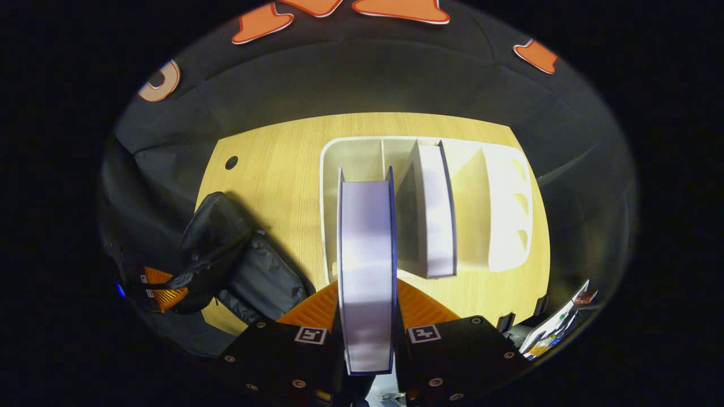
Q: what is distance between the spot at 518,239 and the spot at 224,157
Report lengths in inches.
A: About 32.8 inches, straight-line.
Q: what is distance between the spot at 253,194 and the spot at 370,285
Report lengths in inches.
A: About 17.4 inches, straight-line.
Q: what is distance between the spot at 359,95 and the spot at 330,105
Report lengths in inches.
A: About 3.7 inches, straight-line.
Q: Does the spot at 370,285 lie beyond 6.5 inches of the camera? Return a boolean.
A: False
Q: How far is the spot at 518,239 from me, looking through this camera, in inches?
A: It's roughly 9.0 inches from the lens.
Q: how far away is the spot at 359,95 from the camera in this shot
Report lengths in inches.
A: It's about 14.8 inches away.
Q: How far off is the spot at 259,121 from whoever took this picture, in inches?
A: The depth is 17.6 inches.
